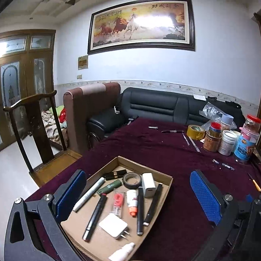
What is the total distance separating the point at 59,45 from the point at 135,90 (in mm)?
2530

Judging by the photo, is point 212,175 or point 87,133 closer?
point 212,175

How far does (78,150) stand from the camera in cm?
145.8

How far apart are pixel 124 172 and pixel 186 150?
309 millimetres

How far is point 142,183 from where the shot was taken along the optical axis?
33.0 cm

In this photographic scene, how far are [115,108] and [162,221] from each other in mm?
1668

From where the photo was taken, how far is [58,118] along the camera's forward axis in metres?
1.787

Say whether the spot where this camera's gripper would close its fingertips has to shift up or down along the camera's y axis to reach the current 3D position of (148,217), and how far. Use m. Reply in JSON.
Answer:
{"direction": "down", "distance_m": 0.164}

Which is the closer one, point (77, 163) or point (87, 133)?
point (77, 163)

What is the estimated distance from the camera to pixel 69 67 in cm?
228.9

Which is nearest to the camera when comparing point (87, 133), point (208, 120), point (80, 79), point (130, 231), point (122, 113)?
point (130, 231)

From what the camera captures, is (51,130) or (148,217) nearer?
(148,217)

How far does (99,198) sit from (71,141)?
1349 millimetres

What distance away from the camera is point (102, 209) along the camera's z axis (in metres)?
0.262

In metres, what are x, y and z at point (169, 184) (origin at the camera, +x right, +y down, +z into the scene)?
(0.115, 0.158, 0.327)

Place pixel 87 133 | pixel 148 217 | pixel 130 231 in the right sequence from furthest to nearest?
pixel 87 133, pixel 148 217, pixel 130 231

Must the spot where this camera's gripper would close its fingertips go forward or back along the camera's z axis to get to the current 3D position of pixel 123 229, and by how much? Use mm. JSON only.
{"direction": "forward", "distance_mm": 67}

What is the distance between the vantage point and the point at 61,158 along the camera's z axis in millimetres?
832

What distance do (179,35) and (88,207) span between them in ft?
6.560

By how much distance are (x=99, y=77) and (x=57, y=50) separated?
1.778 meters

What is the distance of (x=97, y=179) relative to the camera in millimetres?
343

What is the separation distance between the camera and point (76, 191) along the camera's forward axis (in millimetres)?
86

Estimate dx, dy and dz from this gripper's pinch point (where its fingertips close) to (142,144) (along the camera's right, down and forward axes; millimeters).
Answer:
(46, 23, 426)

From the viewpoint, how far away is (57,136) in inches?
58.60

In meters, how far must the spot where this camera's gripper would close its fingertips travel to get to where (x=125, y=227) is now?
0.188

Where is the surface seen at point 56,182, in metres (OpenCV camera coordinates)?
(-0.243, 0.164, 0.318)

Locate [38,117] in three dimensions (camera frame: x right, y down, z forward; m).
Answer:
(-0.659, -0.102, 0.697)
